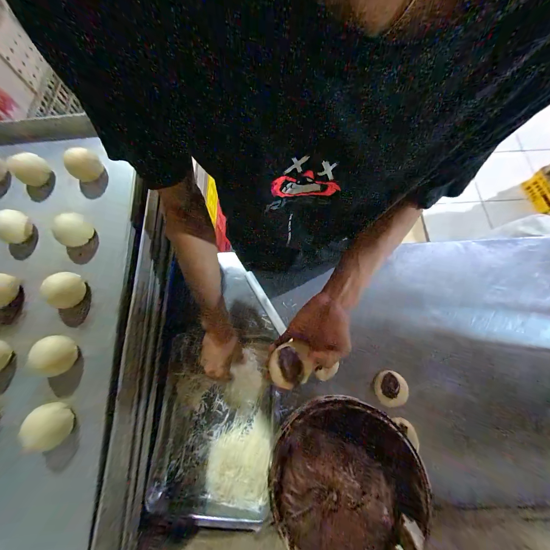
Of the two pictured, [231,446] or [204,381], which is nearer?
[231,446]

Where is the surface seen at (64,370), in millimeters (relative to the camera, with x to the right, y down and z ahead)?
(-304, 139, 341)

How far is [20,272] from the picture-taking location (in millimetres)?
402

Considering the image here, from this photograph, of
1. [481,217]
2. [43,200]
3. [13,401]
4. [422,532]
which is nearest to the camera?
[422,532]

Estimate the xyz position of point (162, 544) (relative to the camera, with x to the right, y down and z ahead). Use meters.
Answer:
(-0.201, 0.481, 0.421)

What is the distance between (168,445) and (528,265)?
0.956 m

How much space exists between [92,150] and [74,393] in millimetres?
401

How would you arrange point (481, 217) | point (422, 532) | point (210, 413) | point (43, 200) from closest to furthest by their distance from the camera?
point (422, 532), point (43, 200), point (210, 413), point (481, 217)

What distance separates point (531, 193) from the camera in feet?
5.184

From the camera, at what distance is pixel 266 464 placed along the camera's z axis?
46.4cm

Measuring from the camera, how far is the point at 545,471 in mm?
455

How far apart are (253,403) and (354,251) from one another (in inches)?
15.37

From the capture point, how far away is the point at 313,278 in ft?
1.926

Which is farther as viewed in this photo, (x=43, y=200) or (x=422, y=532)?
(x=43, y=200)

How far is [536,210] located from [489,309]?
163.1 cm

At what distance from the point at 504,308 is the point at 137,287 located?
2.623 ft

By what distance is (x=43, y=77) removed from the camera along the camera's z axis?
0.730 metres

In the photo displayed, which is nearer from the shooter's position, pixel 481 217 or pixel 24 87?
pixel 24 87

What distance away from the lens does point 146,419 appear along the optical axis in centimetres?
40.5

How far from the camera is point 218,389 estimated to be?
529 millimetres

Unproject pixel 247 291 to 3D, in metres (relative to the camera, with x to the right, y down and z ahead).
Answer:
(-0.069, 0.043, 0.598)

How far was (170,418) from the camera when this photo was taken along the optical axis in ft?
1.664

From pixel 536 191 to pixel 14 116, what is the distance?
8.547 feet
